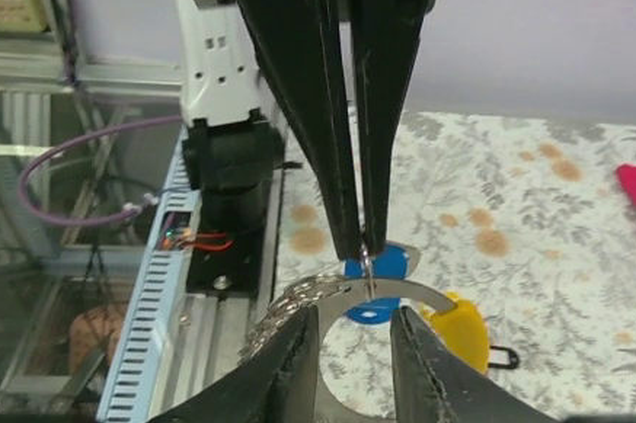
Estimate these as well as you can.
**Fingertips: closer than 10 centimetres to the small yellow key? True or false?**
True.

